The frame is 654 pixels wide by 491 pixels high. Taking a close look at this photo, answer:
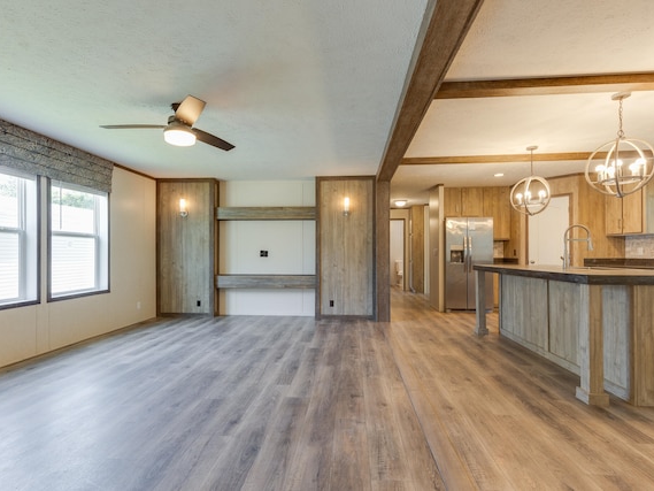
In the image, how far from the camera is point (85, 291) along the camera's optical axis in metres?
4.35

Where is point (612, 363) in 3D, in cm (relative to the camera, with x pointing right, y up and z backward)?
(227, -94, -267)

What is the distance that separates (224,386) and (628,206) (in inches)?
247

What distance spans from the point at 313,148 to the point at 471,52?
219 cm

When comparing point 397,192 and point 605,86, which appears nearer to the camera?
point 605,86

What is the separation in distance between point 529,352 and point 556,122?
100 inches

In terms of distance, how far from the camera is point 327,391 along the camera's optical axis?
8.81 ft

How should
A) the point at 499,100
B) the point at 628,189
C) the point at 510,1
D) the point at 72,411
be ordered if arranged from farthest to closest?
the point at 628,189 > the point at 499,100 > the point at 72,411 > the point at 510,1

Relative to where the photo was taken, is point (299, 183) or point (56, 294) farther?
point (299, 183)

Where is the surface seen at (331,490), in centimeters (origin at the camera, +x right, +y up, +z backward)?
(2, -117, -157)

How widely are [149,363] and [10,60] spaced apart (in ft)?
9.01

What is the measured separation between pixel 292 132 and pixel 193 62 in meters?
1.44

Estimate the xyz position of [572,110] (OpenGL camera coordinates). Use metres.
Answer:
(2.40, 1.32, -3.27)

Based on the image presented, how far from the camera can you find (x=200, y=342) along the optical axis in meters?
4.14

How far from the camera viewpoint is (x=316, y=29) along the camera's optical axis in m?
1.92

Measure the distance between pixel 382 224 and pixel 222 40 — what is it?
3828 millimetres

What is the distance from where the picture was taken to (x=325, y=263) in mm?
5560

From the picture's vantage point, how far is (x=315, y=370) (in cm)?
316

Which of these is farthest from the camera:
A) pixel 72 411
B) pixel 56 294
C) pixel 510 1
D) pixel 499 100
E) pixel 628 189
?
pixel 628 189

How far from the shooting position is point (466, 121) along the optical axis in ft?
11.4

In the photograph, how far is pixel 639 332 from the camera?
2.47 meters

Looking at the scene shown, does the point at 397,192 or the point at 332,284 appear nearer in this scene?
the point at 332,284

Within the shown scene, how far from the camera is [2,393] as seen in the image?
8.52 feet
